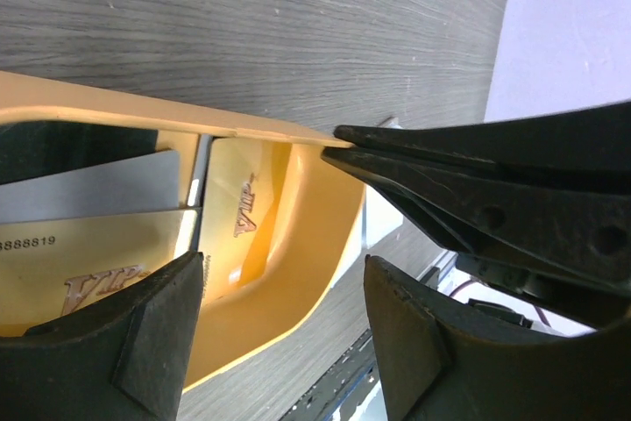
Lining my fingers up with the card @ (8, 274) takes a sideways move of 3.2in left.
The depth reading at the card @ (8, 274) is 4.4in.
